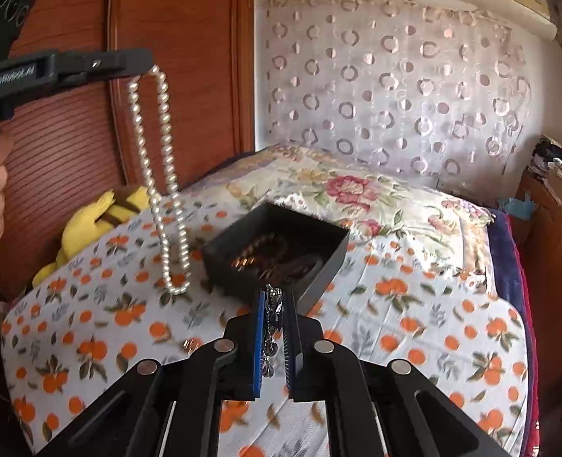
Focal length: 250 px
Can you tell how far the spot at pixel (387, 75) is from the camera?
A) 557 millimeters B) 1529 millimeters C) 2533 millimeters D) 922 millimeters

B)

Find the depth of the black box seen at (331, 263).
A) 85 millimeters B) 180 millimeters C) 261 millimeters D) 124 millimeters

C)

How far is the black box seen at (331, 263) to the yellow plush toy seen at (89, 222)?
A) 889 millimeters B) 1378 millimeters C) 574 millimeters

C)

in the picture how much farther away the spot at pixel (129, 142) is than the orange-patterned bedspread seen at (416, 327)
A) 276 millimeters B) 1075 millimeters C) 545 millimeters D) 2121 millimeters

C)

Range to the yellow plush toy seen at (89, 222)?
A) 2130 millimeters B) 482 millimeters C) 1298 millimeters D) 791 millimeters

B)

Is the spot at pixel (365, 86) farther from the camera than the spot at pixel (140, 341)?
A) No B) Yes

B)

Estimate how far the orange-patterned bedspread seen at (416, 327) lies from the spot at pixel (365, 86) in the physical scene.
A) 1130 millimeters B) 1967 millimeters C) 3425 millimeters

B)

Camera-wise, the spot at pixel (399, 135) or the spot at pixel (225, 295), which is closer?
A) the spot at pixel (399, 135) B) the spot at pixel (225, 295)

B)

